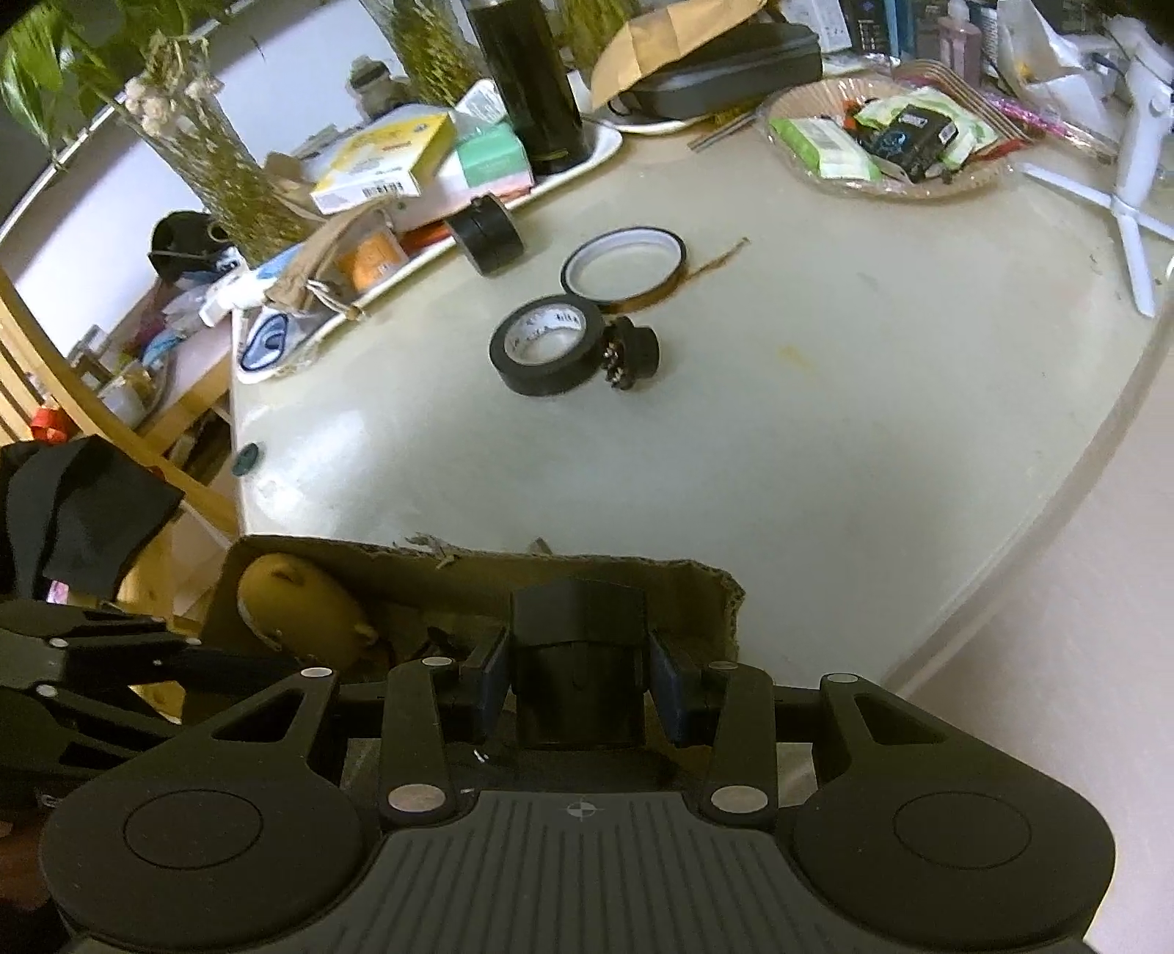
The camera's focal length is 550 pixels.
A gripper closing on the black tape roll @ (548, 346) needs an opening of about 7.1 centimetres.
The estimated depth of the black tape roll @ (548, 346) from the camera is 34.4 centimetres.
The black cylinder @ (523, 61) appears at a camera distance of 35.6 centimetres.
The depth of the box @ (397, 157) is 38.1 centimetres.
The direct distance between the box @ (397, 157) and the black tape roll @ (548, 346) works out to 24.1 centimetres.
